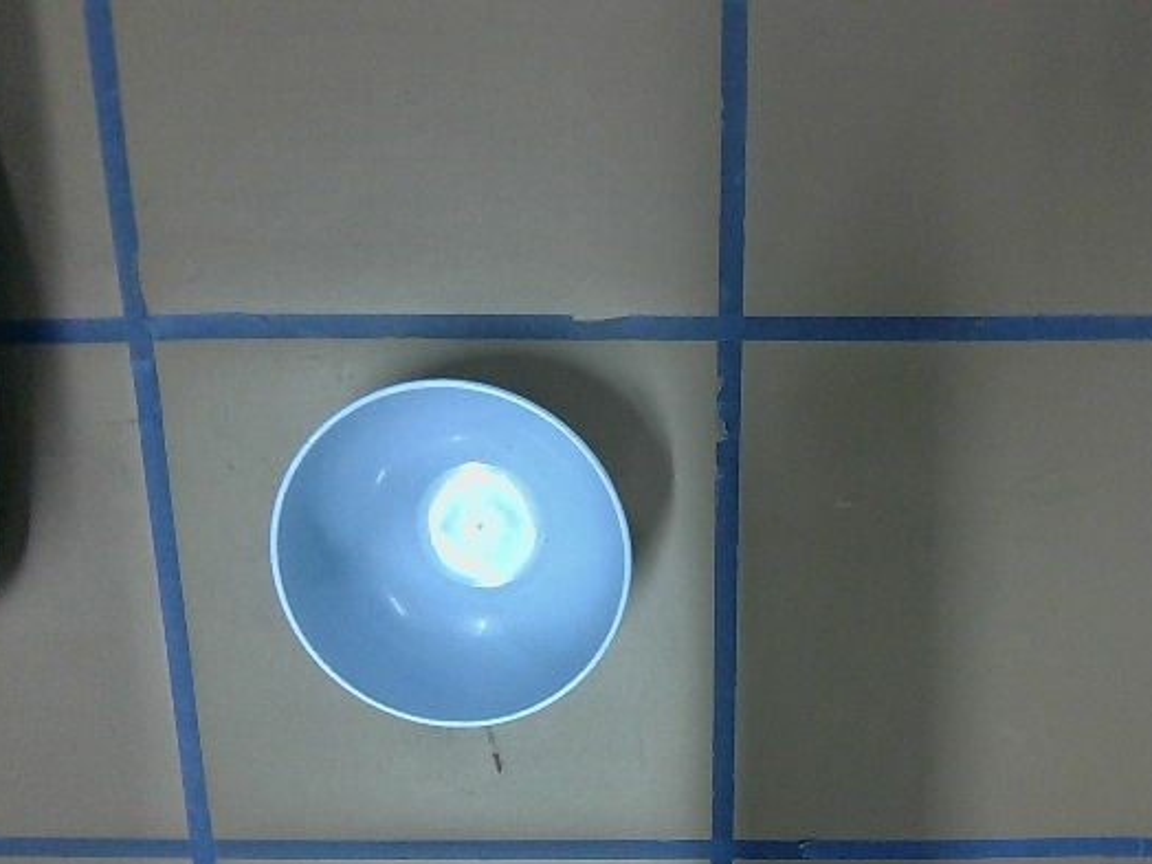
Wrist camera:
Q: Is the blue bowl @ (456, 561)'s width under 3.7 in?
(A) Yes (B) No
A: B
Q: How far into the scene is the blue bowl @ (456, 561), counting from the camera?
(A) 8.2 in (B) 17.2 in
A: B
